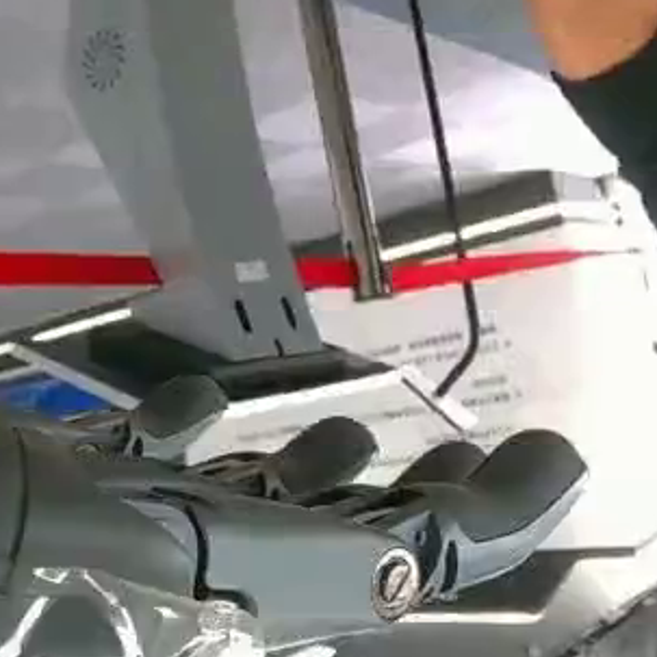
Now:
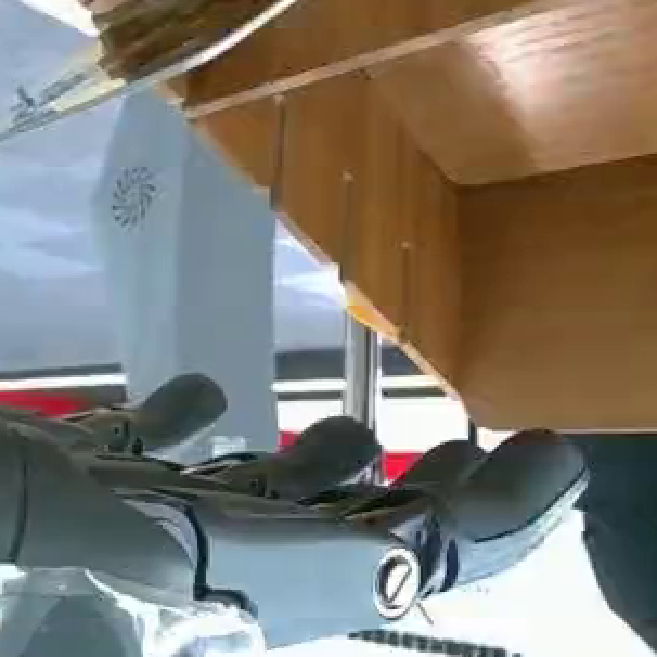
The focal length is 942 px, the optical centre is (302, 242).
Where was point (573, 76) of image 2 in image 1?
out of view
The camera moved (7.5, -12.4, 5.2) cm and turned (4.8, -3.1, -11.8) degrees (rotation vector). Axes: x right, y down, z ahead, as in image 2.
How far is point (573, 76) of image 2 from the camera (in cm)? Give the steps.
In image 1: out of view, so can't triangulate
Depth ≈ 19.9 cm
